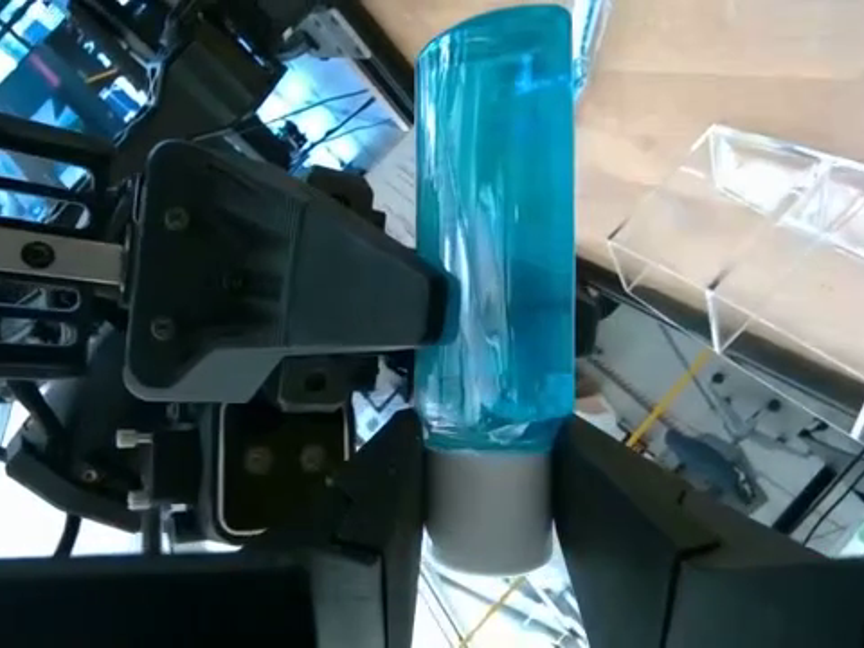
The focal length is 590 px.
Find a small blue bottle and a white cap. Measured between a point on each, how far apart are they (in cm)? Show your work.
Small blue bottle: at (494, 65), depth ≈ 9.0 cm
White cap: at (490, 513), depth ≈ 9.3 cm
Offset across the image ≈ 7.0 cm
Depth offset = 9.3 − 9.0 = 0.3 cm
Total distance = √(offset across the image² + depth offset²) = √(7.0² + 0.3²) = 7.0 cm
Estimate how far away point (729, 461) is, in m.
3.359
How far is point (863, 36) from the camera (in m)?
0.190
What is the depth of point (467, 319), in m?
0.094
